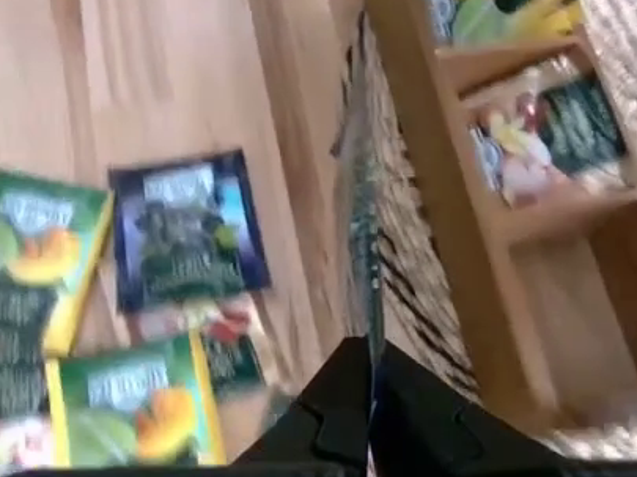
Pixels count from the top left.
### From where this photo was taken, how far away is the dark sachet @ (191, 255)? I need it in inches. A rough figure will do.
Roughly 9 inches.

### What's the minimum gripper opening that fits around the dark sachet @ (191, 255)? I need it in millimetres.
Approximately 63 millimetres.

